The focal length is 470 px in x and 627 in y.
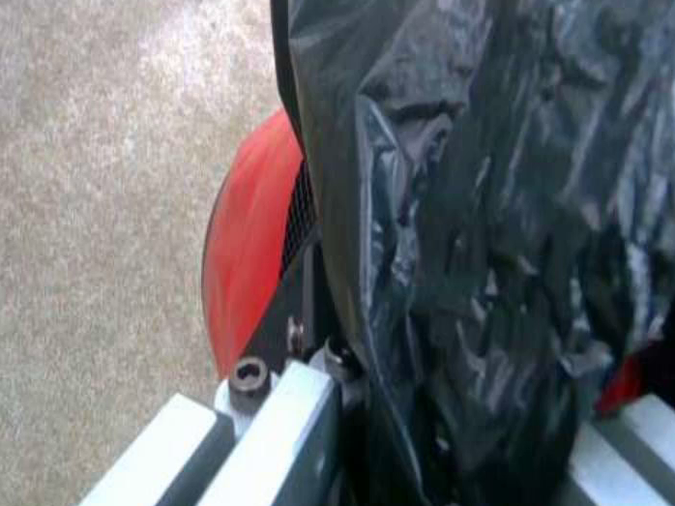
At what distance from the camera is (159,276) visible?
0.480 meters

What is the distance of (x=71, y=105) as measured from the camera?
472 millimetres

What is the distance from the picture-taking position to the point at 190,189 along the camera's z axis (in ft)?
1.796

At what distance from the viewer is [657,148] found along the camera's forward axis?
0.066 m

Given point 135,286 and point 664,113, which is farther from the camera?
point 135,286

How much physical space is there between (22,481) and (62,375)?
0.214ft

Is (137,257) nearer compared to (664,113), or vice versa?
(664,113)

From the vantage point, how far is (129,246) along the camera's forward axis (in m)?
0.467

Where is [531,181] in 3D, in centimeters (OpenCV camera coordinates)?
(2.7, -0.8, 6.8)

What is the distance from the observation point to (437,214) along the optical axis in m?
0.074

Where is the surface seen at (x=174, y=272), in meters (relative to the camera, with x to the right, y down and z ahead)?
(-0.172, 0.015, 0.496)

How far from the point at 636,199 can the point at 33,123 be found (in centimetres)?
50.6

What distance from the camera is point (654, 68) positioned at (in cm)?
6.6

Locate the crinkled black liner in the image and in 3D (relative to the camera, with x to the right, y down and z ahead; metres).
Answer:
(536, 126), at (0.028, -0.014, 0.068)

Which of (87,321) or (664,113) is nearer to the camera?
(664,113)

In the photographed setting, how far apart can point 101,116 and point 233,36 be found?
271mm

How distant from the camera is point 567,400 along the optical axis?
71mm

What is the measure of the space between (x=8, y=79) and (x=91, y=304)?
18.3 cm
